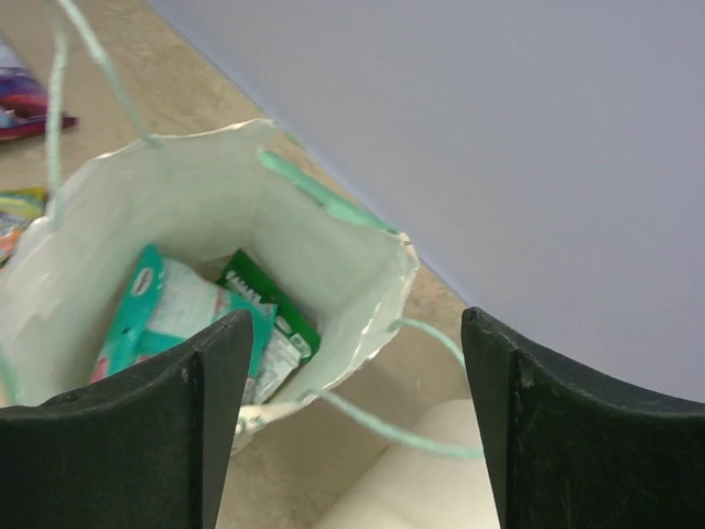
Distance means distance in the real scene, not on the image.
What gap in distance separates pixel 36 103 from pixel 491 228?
1.734ft

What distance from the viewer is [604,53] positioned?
360mm

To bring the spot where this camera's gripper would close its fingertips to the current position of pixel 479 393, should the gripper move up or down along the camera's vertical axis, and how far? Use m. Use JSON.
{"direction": "down", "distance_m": 0.021}

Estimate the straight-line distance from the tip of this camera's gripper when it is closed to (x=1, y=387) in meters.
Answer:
0.166

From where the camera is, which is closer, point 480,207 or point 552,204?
point 552,204

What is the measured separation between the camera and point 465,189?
1.706 ft

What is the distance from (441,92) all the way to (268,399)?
36.6cm

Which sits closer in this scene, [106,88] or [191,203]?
[191,203]

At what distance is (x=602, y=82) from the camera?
37.3 cm

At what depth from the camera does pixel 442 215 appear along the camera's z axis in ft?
1.852

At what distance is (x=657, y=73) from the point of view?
34.8 centimetres

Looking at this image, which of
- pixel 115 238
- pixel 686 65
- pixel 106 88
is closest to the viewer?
pixel 115 238

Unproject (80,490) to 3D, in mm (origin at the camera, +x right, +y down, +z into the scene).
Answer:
(-40, 32, 62)

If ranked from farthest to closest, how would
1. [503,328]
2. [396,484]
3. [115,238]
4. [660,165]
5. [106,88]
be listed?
[106,88] → [660,165] → [396,484] → [115,238] → [503,328]

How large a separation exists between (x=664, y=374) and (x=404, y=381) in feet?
1.051

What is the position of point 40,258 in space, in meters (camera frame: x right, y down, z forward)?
(-0.159, -0.006, 0.212)

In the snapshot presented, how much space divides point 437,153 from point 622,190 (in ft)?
0.652

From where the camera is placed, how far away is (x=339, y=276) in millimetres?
369

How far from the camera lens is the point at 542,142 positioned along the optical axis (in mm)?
434

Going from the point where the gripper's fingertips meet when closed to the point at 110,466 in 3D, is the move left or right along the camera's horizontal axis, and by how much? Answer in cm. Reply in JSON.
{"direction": "left", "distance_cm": 3.7}

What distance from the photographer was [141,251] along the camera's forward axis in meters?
0.333

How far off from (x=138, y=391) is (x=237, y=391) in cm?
5.5

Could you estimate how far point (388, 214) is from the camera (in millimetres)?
619

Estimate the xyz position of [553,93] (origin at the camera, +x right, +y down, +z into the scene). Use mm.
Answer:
(181, -165, 400)

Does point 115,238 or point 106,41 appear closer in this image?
point 115,238

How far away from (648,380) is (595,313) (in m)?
0.120

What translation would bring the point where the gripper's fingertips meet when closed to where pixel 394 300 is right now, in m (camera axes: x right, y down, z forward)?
(0.023, 0.003, 0.125)
